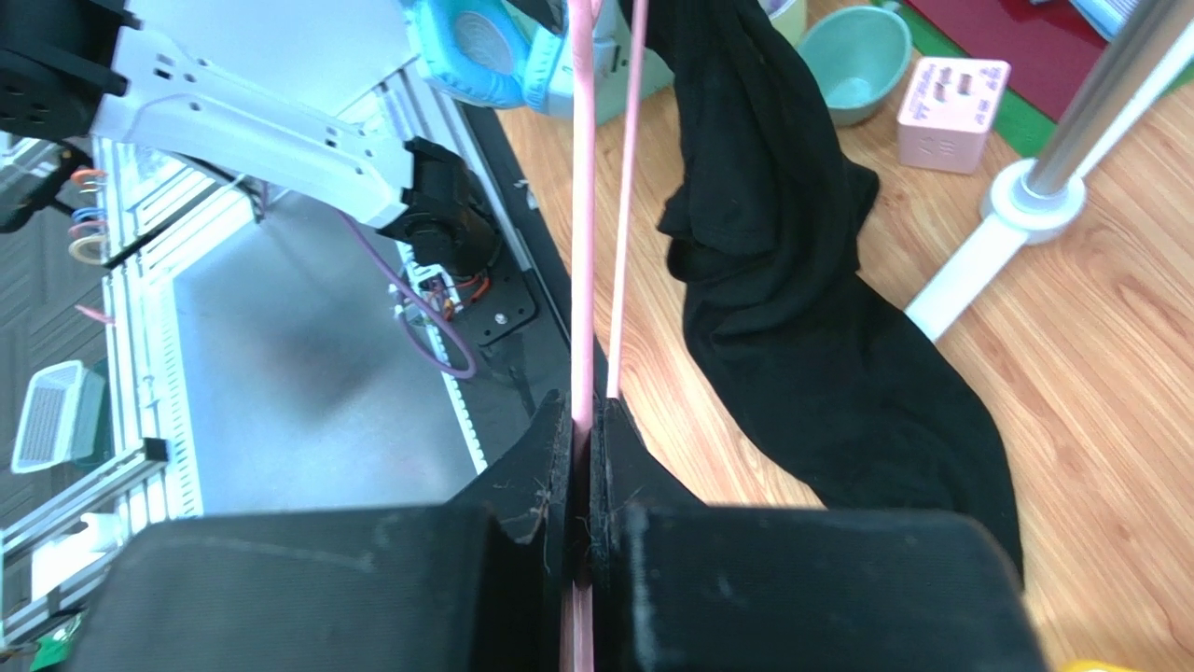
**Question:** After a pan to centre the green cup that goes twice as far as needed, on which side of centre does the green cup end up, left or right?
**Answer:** Left

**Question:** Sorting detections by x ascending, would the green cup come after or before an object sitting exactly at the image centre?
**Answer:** After

